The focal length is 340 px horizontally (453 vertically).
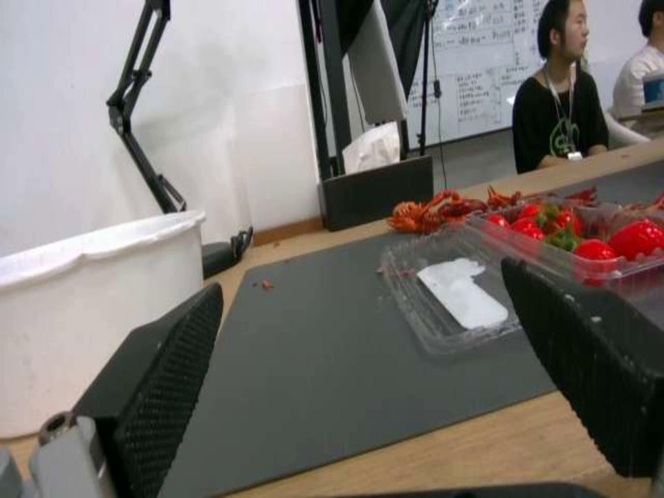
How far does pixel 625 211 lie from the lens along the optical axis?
295 mm

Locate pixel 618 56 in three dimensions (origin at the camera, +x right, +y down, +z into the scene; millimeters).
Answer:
(2361, -1220, 2732)

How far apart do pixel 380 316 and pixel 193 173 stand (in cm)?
57.4

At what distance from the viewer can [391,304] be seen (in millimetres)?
319

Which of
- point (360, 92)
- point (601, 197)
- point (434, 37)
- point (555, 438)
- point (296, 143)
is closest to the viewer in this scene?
point (555, 438)

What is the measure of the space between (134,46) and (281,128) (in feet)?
0.906

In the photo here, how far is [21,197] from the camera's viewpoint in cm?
69.5

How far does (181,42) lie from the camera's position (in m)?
0.688

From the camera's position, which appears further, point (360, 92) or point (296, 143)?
point (360, 92)

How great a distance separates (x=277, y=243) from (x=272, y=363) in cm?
43.7

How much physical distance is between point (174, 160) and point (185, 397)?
2.344ft

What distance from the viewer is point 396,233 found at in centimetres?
54.4

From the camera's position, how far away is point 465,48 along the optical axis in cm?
249.8

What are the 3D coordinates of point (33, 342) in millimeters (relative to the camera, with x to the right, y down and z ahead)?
(-208, 46, 231)

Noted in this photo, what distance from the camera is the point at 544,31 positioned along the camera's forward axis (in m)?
1.733

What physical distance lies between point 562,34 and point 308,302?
1964 mm

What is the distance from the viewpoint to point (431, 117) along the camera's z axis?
2.535m

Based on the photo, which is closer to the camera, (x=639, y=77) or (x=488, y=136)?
(x=639, y=77)

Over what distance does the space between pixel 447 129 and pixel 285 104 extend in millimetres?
2169

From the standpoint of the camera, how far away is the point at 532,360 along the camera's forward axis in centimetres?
20.7

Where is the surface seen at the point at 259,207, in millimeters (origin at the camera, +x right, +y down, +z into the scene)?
(-156, -75, 722)

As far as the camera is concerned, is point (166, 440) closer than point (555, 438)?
Yes

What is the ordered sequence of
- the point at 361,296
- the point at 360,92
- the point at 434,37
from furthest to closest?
the point at 434,37 > the point at 360,92 > the point at 361,296
